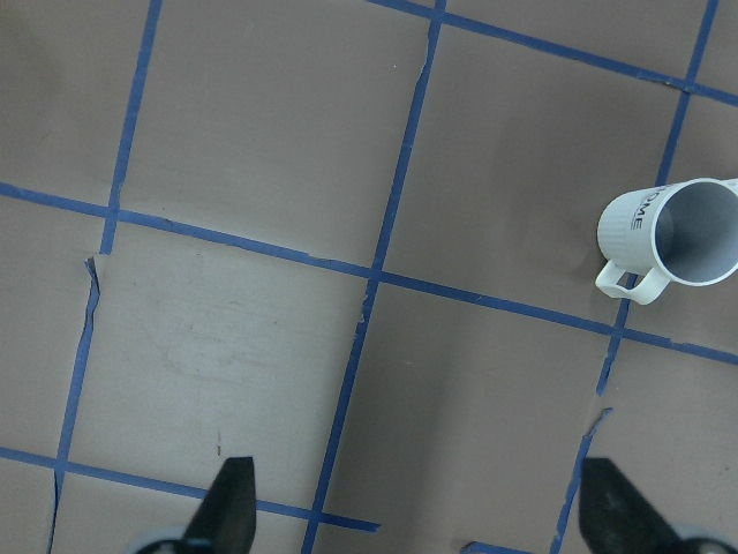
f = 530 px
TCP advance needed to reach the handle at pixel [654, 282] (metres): 0.263
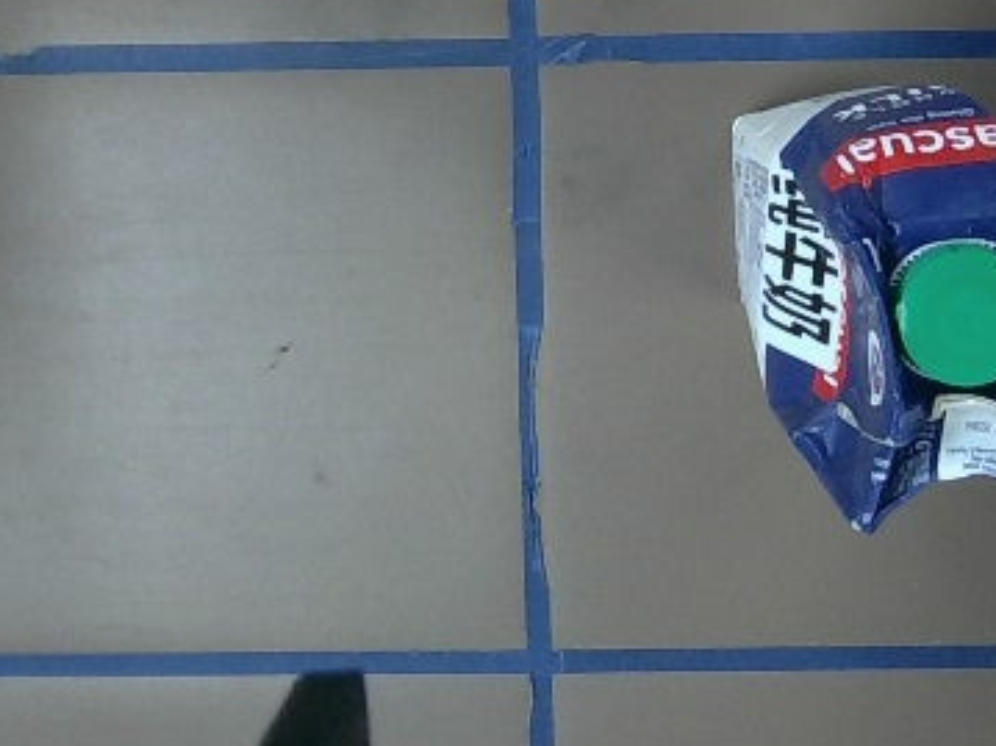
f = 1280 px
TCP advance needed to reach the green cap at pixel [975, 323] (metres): 0.125
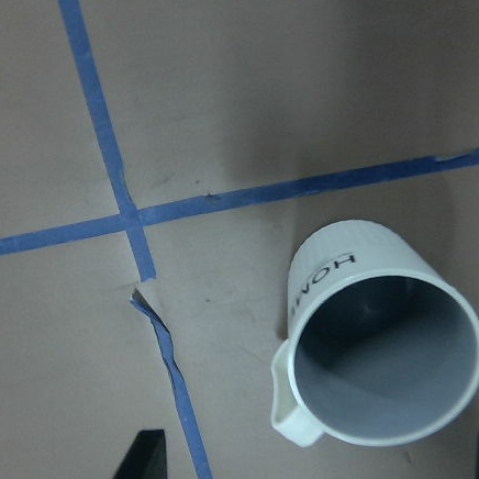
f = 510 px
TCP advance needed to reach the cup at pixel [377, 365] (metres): 0.118
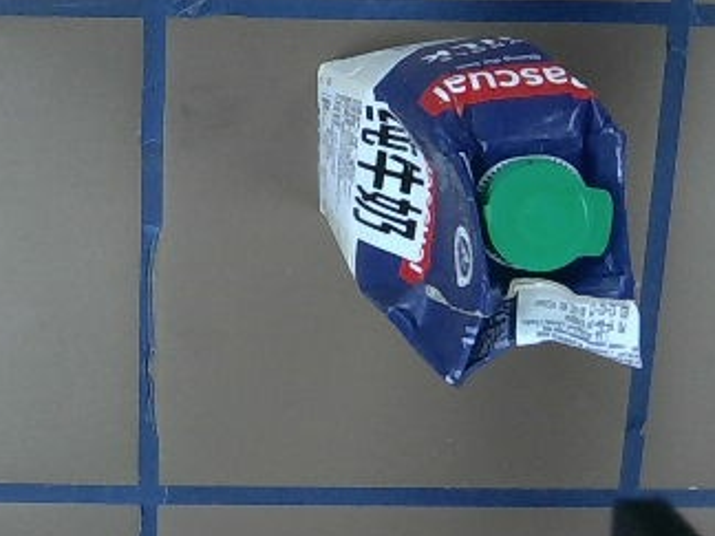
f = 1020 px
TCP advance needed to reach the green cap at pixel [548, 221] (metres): 0.127
